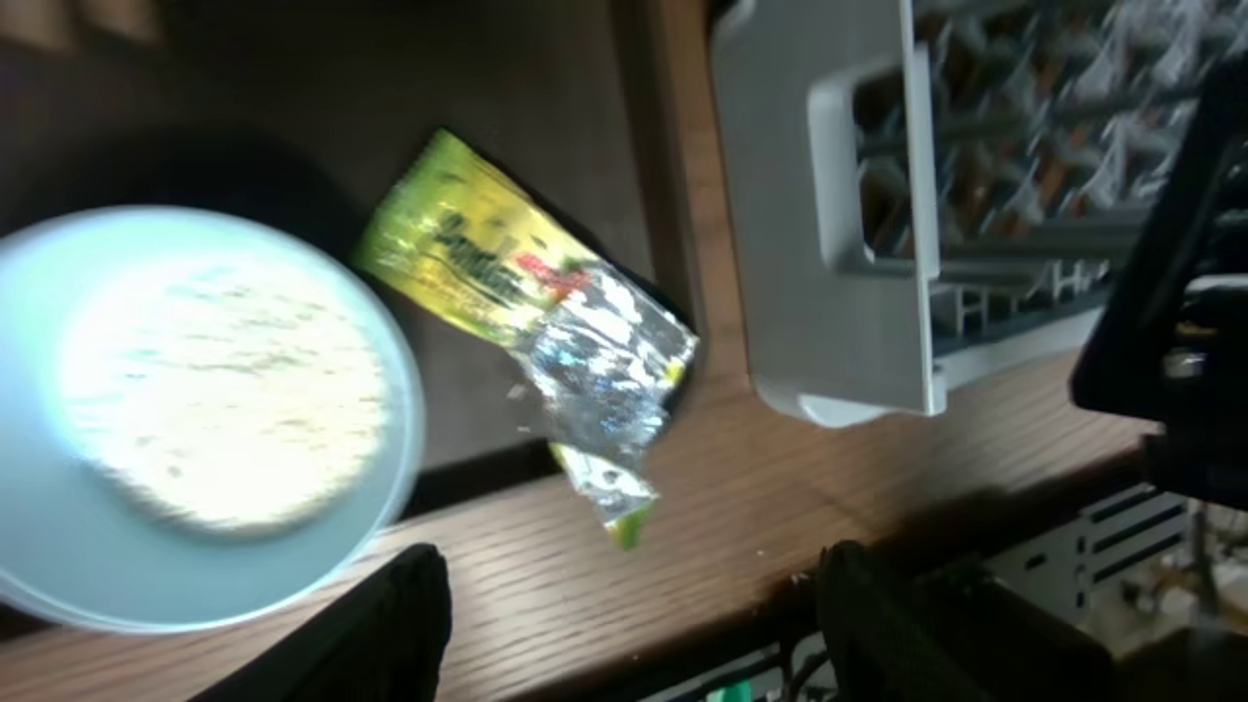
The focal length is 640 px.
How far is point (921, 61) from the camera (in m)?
0.176
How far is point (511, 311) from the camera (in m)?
0.232
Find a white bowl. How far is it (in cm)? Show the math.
Position in the image: (110, 572)
Edge pixels: (212, 213), (212, 626)
Size in pixels = 626 - 213 = 413 px
Physical size ≈ 11.7 cm
Distance = focal length · physical size / size in pixels = 640 · 11.7 / 413 = 18.1 cm
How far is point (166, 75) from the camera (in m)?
0.195
